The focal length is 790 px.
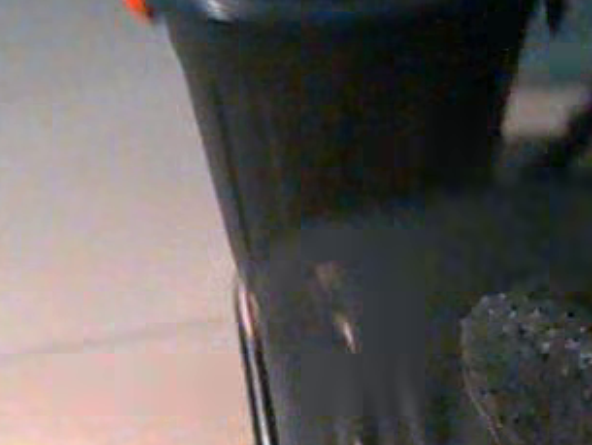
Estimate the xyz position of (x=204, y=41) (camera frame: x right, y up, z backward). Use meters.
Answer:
(-0.071, 0.138, -0.603)

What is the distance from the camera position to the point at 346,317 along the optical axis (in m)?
0.423

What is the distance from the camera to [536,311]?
0.097 meters

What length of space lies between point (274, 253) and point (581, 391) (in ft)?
1.213

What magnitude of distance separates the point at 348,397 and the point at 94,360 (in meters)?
0.528

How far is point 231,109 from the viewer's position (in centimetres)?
66.2

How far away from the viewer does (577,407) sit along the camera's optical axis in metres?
0.087

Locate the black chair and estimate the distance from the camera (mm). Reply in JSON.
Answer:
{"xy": [406, 311], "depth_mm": 425}

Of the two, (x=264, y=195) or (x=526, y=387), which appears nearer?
(x=526, y=387)

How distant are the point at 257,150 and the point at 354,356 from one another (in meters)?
0.318

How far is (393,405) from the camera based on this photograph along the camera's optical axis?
38.9 cm

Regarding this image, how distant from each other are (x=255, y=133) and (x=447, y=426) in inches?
13.91

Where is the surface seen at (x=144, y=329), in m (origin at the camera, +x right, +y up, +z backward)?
(-0.171, -0.120, -0.873)

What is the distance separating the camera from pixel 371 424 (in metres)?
0.382

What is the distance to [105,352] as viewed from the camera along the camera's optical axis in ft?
2.813

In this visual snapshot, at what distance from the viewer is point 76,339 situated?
2.851 ft
